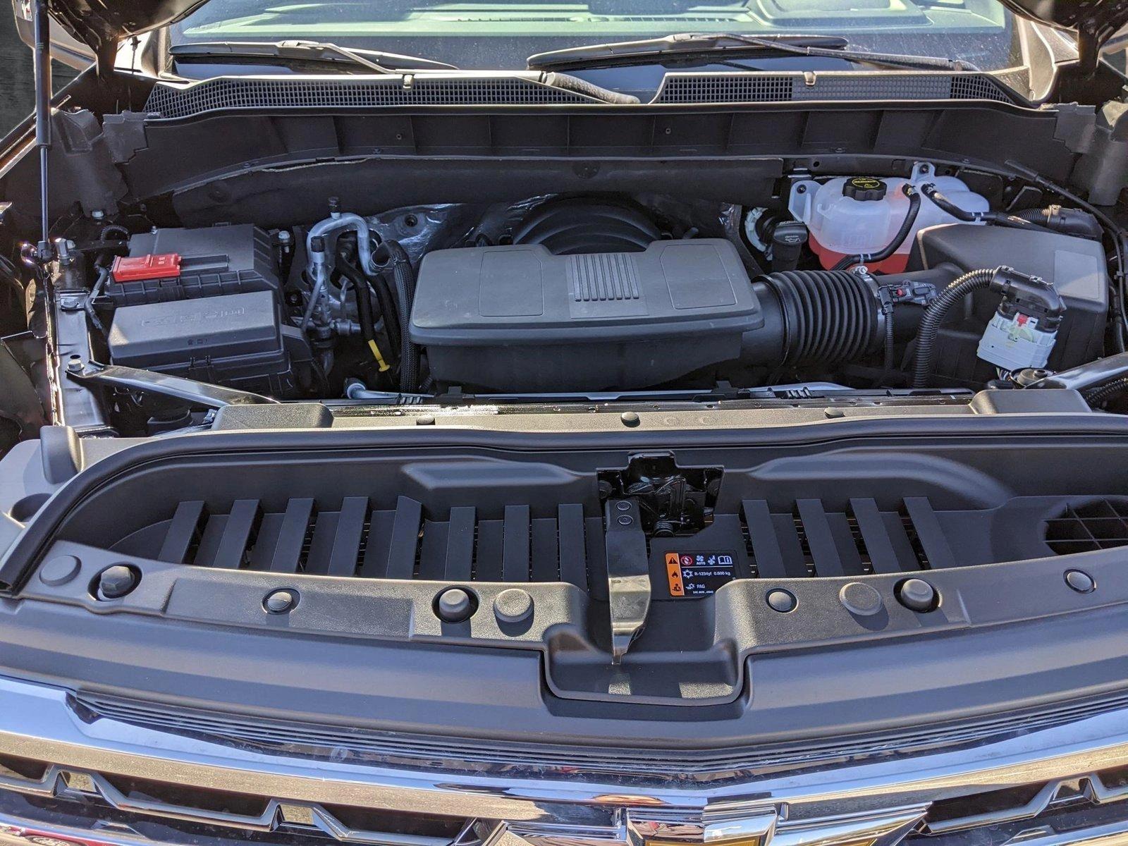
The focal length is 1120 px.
**Question:** What is the depth value of the red battery terminal cover seen at <146, 268>?
1. 314 centimetres 2. 184 centimetres
**Answer:** 2.

**Question:** For this image, determine the depth of the cowl vent grille seen at <537, 92>.
1. 101 centimetres 2. 27 centimetres 3. 52 centimetres 4. 194 centimetres
**Answer:** 4.

**Question:** Between the spot at <269, 711> and the spot at <835, 5>, which is further from where the shot was taken?
1. the spot at <269, 711> 2. the spot at <835, 5>
**Answer:** 2.

**Question:** What's the length of the vector from the cowl vent grille seen at <537, 92> to the windshield wiper blade seen at <730, 50>?
1. 5 centimetres 2. 10 centimetres 3. 39 centimetres 4. 20 centimetres
**Answer:** 3.

